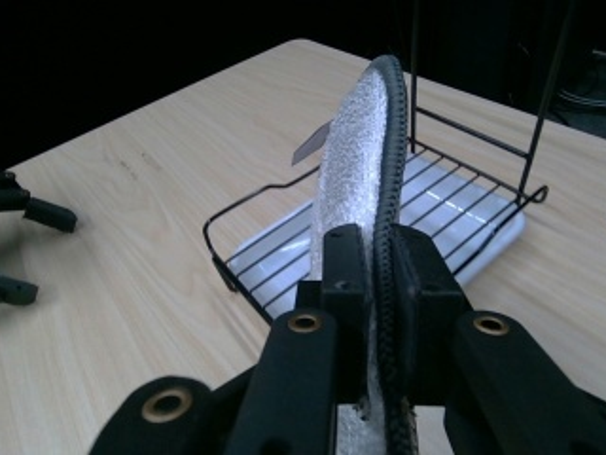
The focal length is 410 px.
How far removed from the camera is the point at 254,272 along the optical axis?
0.949ft

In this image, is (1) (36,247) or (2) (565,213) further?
(1) (36,247)

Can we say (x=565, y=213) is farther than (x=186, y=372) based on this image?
Yes

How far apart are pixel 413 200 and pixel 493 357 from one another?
270mm

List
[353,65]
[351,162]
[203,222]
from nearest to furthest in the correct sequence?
[351,162], [203,222], [353,65]

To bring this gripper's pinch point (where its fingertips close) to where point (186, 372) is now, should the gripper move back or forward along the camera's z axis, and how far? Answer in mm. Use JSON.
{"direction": "forward", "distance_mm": 165}

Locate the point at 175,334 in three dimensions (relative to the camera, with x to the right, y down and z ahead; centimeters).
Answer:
(-9.0, 7.6, 30.0)

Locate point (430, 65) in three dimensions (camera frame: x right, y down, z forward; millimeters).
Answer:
(453, -574, 1424)

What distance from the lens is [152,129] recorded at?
526 millimetres

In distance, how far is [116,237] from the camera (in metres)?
0.390

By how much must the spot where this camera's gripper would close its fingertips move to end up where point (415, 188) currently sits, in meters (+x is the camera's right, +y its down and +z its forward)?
(0.074, -0.038, 0.217)

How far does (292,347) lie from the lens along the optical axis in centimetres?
6.4

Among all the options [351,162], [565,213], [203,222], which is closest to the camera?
[351,162]

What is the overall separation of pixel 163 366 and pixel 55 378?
7.9 centimetres

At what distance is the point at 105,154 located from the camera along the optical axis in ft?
1.657

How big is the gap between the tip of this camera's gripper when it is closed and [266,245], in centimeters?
20.0

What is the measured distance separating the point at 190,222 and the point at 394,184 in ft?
1.000

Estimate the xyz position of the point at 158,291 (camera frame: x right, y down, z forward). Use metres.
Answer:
(-0.113, 0.050, 0.333)

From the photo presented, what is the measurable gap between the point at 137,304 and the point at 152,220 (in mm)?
97

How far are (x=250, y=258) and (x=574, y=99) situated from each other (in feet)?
5.622

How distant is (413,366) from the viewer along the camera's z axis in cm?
7.5

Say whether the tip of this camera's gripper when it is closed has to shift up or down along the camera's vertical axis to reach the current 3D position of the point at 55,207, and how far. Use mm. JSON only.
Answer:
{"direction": "up", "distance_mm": 25}

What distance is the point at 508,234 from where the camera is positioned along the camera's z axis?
271 mm

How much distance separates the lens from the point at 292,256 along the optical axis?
292mm

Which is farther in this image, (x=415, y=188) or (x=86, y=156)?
(x=86, y=156)

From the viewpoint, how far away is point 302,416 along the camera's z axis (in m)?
0.051

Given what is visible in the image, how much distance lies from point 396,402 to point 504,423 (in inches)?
1.30
